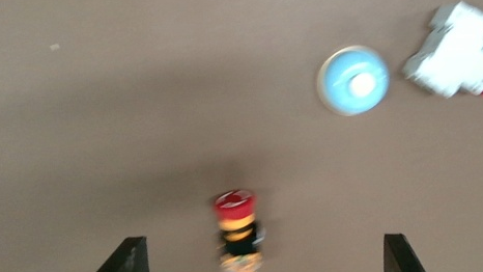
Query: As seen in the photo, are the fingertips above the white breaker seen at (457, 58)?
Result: No.
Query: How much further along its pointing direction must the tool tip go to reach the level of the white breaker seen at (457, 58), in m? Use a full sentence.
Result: The fingertips would draw level with the white breaker seen at (457, 58) after a forward move of 0.208 meters.
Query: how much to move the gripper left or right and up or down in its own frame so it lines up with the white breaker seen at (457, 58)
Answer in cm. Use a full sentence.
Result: To center the white breaker seen at (457, 58) on the tool axis, the gripper moves 16.3 centimeters to the right and 7.0 centimeters up.
